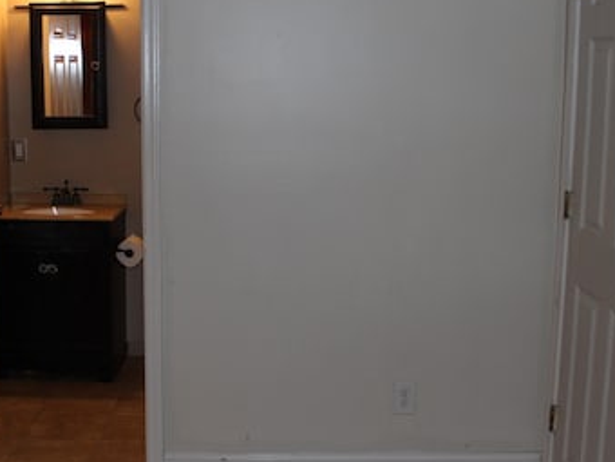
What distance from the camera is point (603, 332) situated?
8.82 feet

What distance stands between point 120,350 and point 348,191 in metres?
1.96

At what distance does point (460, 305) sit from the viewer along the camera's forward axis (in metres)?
3.10

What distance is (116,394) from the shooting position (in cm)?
405

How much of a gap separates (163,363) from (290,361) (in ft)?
1.52

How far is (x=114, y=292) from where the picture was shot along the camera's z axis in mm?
4241

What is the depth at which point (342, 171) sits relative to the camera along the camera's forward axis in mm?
2992

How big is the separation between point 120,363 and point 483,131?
237cm

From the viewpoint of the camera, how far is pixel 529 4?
2.93m

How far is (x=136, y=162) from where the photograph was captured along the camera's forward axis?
14.4 ft

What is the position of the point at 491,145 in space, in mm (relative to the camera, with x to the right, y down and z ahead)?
(639, -301, 3011)

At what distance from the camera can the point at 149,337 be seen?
3018 mm

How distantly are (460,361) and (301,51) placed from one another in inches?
49.4

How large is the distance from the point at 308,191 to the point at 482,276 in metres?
0.69

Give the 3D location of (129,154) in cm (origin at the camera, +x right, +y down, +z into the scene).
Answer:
(-95, -41, 439)

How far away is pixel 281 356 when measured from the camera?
3.09m

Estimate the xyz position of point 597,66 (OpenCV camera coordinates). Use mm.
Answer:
(903, -518, 2708)

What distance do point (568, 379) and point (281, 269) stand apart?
3.41 feet
